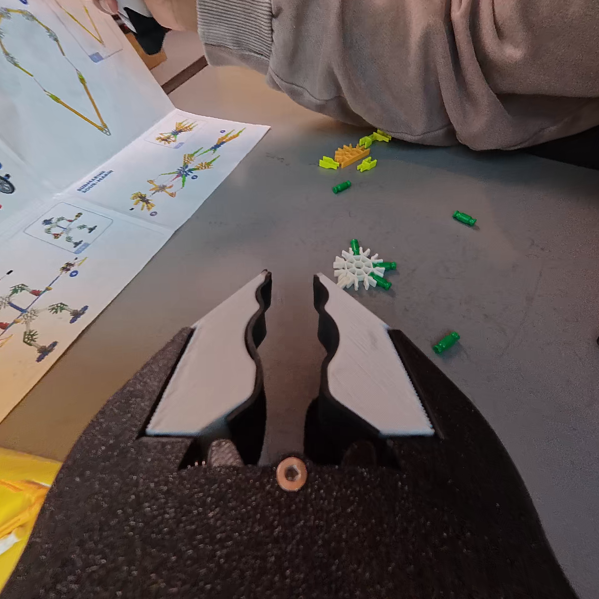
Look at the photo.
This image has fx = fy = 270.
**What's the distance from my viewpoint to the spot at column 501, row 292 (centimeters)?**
Depth: 19.1 cm.

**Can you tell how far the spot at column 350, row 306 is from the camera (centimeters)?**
10.9 cm.

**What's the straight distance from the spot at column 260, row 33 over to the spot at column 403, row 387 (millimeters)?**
Straight line: 306 mm.

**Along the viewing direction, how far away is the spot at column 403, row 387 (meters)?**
Roughly 0.075 m.

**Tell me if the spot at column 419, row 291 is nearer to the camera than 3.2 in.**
no

